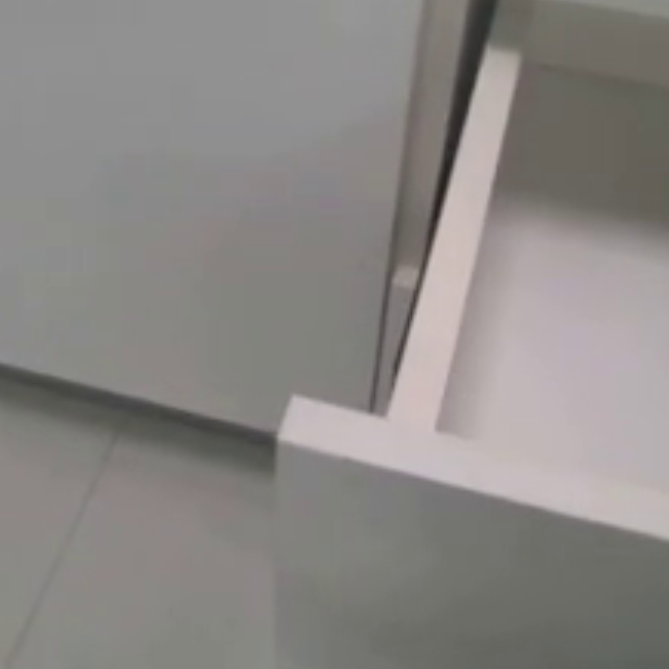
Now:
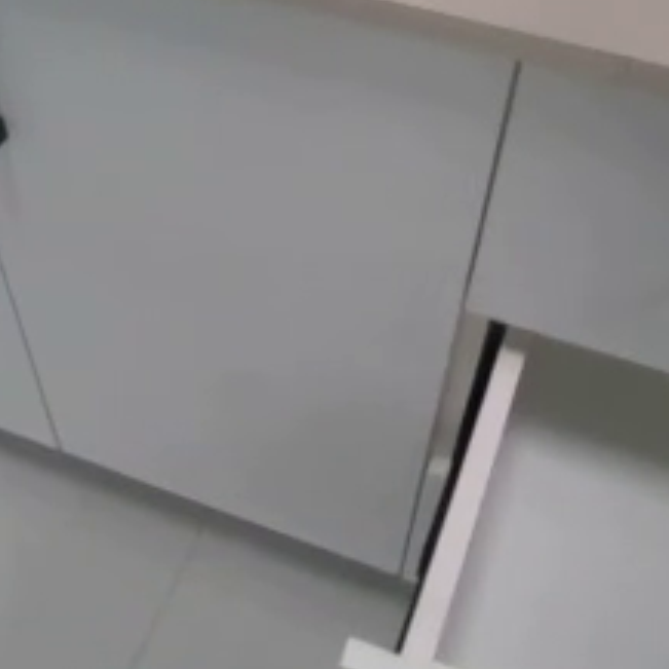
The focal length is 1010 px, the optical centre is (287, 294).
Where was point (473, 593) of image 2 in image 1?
[476, 409]
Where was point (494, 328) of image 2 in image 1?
[478, 11]
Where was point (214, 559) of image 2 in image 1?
[134, 470]
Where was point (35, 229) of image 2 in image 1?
out of view
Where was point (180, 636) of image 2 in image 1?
[94, 566]
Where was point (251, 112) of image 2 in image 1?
out of view
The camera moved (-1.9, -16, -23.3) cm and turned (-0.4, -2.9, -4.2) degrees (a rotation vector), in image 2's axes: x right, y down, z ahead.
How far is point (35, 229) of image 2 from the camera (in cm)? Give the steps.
Match in image 1: out of view, so can't triangulate
Depth by eye ≈ 79.2 cm
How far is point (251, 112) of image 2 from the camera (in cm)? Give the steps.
Match in image 1: out of view, so can't triangulate
Depth by eye ≈ 61.6 cm
